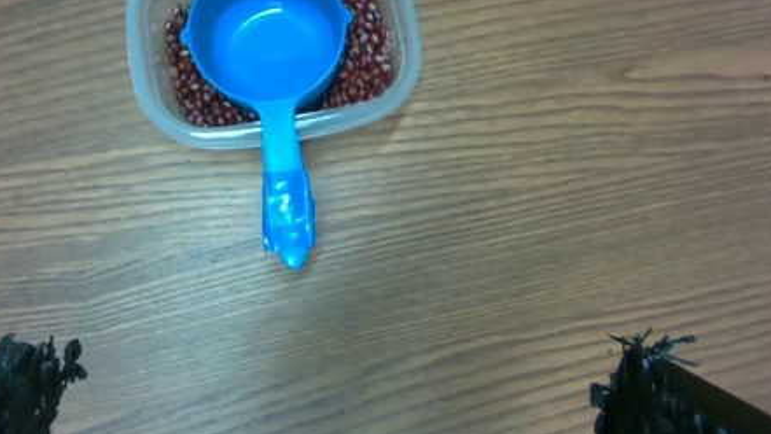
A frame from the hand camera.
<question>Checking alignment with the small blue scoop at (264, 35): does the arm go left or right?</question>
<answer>Left, I think.</answer>
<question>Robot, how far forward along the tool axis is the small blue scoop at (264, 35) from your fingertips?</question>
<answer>Looks like 286 millimeters.</answer>
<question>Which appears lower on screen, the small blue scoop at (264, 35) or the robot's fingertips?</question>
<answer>The robot's fingertips are lower in the frame.</answer>
